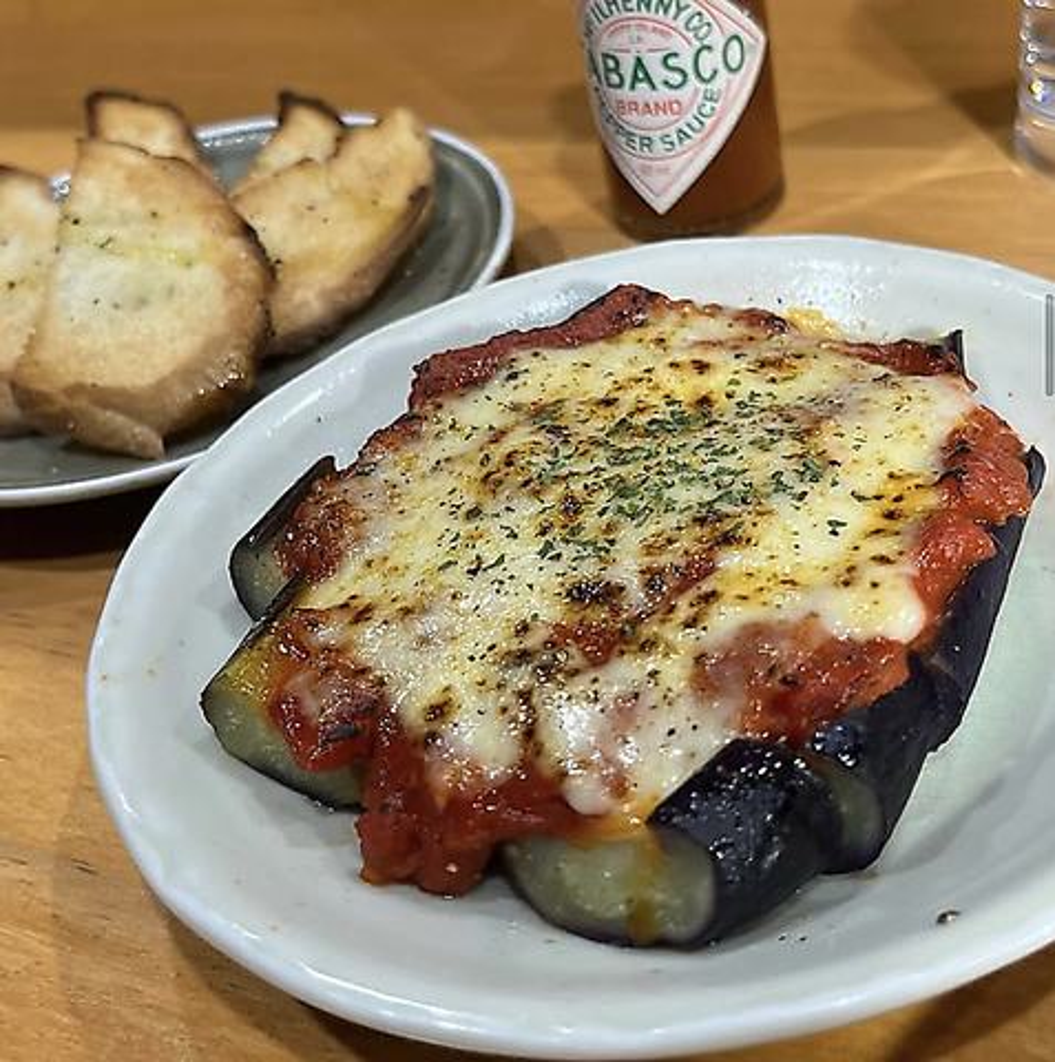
Depth reading at pixel (x=857, y=622)?
a) 7 cm
b) 71 cm
c) 33 cm
d) 15 cm
=> c) 33 cm
From where the camera stands, is the toasted bread near (x=144, y=306) or pixel (x=562, y=441) closer?
a) pixel (x=562, y=441)
b) the toasted bread near (x=144, y=306)
=> a) pixel (x=562, y=441)
What's the range from the camera to the melted cheese near (x=624, y=543)?
a) 36 cm
b) 102 cm
c) 60 cm
=> a) 36 cm
the depth at the eggplant parmigiana dish near (x=633, y=611)?
a) 34 cm
b) 19 cm
c) 10 cm
=> a) 34 cm
So how far away from us is pixel (x=368, y=861) in this picture?
a) 22 cm
b) 35 cm
=> b) 35 cm
